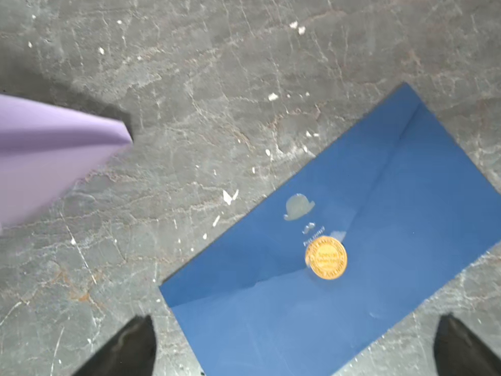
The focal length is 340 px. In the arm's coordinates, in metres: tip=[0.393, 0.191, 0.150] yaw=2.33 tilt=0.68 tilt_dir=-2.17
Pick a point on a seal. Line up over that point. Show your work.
Seal: pixel (326, 258)
Spot straight below the gripper: (336, 263)
Gap right in the picture ~ -0.006 m
Gap up in the picture ~ 0.003 m
Picture right, in the arm's axes = (cos(yaw), sin(yaw)) = (cos(2.33), sin(2.33)) = (-0.688, 0.725)
Picture up, in the arm's axes = (-sin(yaw), cos(yaw)) = (-0.725, -0.688)
Move = gap right * picture right + gap up * picture up = -0.006 * (-0.688, 0.725) + 0.003 * (-0.725, -0.688) = (0.002, -0.006) m
Goal = tip + move = (0.393, 0.191) + (0.002, -0.006) = (0.395, 0.185) m
Length of the move = sqrt(0.002**2 + (-0.006)**2) = 0.006 m
Lined up already (within 0.02 m)? 0.006 < 0.02, so yes
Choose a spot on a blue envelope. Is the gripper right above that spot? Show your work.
Blue envelope: pixel (357, 227)
Spot straight below the gripper: (336, 263)
Gap right in the picture ~ 0.014 m
Gap up in the picture ~ 0.022 m
Picture right, in the arm's axes = (cos(yaw), sin(yaw)) = (cos(2.33), sin(2.33)) = (-0.688, 0.725)
Picture up, in the arm's axes = (-sin(yaw), cos(yaw)) = (-0.725, -0.688)
Move = gap right * picture right + gap up * picture up = 0.014 * (-0.688, 0.725) + 0.022 * (-0.725, -0.688) = (-0.026, -0.005) m
Goal = tip + move = (0.393, 0.191) + (-0.026, -0.005) = (0.367, 0.186) m
Length of the move = sqrt((-0.026)**2 + (-0.005)**2) = 0.026 m
Lined up (within 0.02 m)? 0.026 >= 0.02, so no
